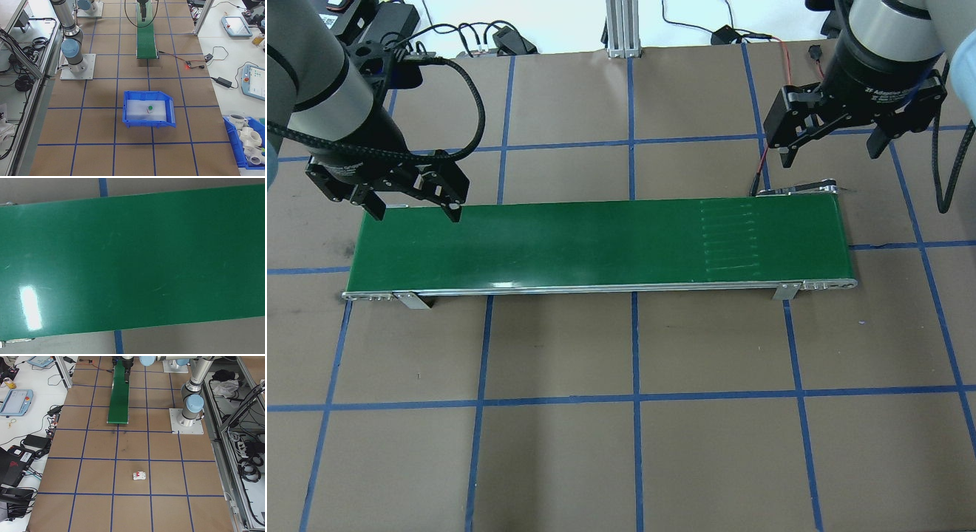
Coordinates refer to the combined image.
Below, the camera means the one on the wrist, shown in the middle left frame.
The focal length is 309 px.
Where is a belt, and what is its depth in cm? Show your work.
Pixel: (118, 264)
Opposite edges: (118, 197), (133, 328)
Apparent size = sqrt((133 - 118)^2 + (328 - 197)^2) = 132 px
Actual size: about 14.9 cm
Distance from the camera = focal length * actual size / apparent size = 309 * 14.9 / 132 = 34.9 cm
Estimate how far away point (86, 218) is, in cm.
34.4
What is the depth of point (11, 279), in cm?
35.0
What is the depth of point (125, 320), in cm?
35.6
